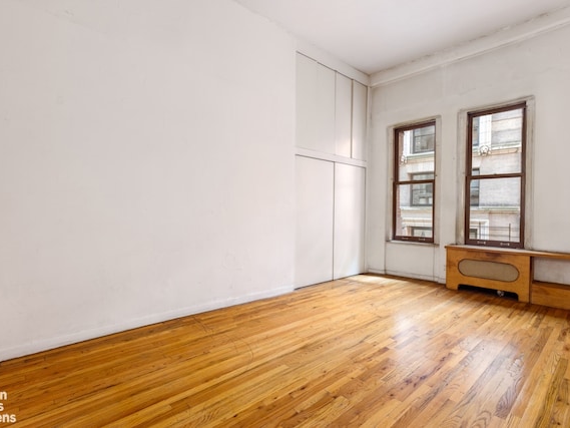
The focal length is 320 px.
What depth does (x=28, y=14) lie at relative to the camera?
2689mm

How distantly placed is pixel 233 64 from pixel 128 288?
289 cm

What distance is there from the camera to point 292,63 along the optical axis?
4792 mm

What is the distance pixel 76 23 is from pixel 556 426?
4.57 metres

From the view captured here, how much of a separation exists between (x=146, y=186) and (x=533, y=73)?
5.31 meters

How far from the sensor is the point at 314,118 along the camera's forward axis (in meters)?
5.20

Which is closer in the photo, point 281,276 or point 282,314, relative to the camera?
point 282,314

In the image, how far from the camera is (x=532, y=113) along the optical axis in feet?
14.6

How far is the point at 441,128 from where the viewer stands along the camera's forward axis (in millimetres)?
5345

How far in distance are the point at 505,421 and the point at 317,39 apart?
5.08 meters

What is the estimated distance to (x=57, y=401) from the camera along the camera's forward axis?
6.65ft

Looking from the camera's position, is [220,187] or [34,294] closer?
[34,294]

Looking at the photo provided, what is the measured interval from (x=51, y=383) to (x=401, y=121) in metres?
5.93

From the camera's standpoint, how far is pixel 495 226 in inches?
193

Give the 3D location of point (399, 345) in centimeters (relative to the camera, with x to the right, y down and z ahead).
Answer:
(102, 117, 284)

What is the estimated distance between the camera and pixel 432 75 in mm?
5492

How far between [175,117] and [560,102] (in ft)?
16.2

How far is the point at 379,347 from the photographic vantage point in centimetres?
279

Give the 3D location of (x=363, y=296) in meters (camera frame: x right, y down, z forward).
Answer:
(1.11, 1.16, 4.54)

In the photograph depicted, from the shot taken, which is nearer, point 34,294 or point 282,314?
point 34,294

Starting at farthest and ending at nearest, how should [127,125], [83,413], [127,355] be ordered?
[127,125], [127,355], [83,413]

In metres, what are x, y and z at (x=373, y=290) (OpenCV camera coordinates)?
(1.35, 1.16, 4.90)

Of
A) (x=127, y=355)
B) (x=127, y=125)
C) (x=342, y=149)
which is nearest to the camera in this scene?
(x=127, y=355)
